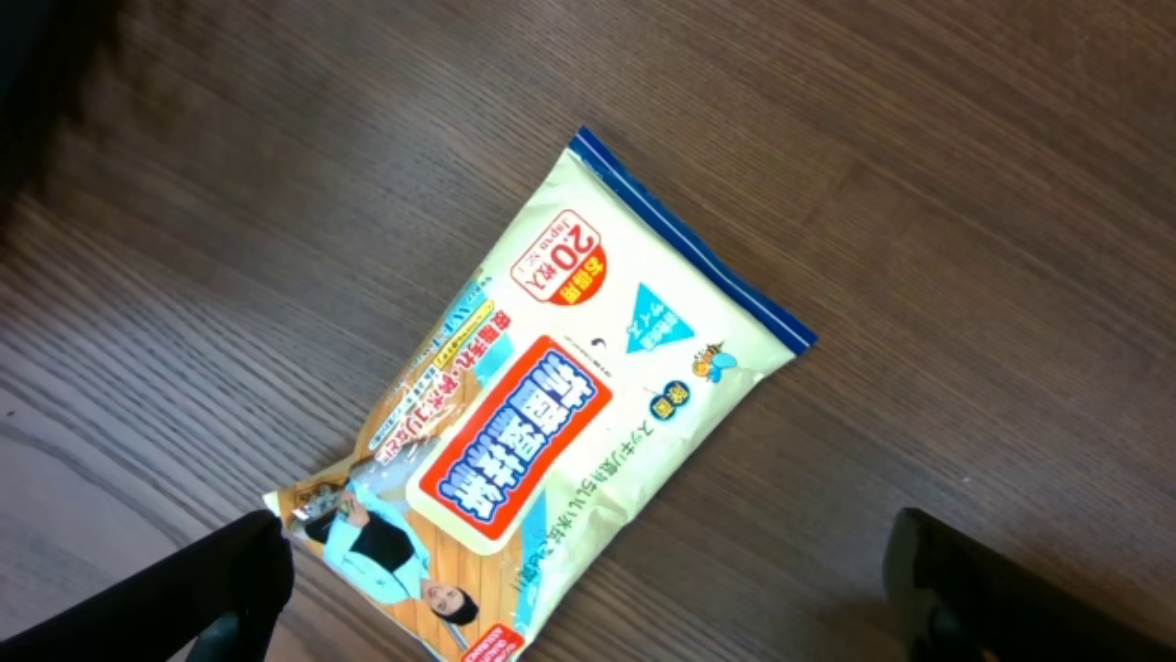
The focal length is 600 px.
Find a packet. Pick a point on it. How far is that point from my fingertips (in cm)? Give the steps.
Where the fingertips would meet: pixel (579, 544), depth: about 9.5 cm
Packet: pixel (601, 342), depth: about 25.9 cm
Ahead = object depth - fingertip depth = 25.9 - 9.5 = 16.4 cm
Right of the fingertips: about 0.8 cm
Down from the fingertips: about -3.0 cm
Straight-line distance = sqrt(ahead^2 + right^2 + down^2) = sqrt(16.4^2 + 0.8^2 + (-3.0)^2) = 16.7 cm
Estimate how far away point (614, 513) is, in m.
0.26
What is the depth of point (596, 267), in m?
0.26
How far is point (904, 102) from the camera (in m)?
0.27
